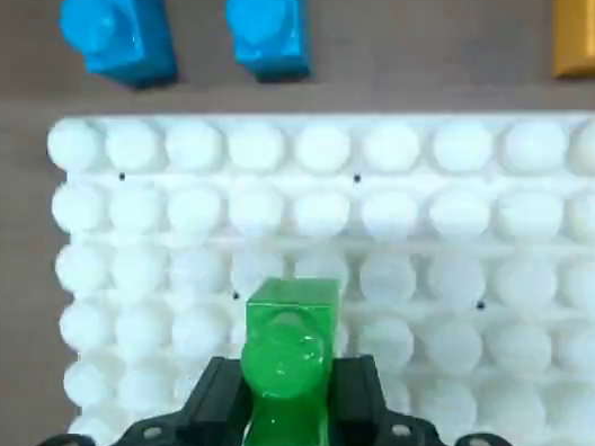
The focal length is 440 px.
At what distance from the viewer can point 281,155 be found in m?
0.208

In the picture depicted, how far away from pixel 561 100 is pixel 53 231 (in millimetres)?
296

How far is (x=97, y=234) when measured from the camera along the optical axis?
0.236 meters

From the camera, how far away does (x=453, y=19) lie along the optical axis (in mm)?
224

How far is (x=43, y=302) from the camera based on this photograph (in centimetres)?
27.6

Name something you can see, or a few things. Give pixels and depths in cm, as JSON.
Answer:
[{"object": "white baseplate", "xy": [463, 282], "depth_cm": 19.9}, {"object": "green block", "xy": [289, 376], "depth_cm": 12.0}]

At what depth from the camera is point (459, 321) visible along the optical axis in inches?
7.93

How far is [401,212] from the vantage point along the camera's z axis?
7.90 inches

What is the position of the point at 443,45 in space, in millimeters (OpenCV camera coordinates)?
(76, -92, 225)

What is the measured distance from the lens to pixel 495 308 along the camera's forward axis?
0.201 meters

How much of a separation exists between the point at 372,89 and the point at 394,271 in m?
0.099

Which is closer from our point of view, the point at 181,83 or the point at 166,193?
the point at 166,193

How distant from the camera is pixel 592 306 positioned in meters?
0.189

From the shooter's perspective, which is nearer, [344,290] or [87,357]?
[344,290]

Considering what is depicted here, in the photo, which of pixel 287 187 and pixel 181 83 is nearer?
pixel 287 187

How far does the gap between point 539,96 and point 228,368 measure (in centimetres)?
20.1

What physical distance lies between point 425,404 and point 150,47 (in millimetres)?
223

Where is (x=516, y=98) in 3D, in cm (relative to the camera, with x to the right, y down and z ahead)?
(11.3, -6.4, 22.1)
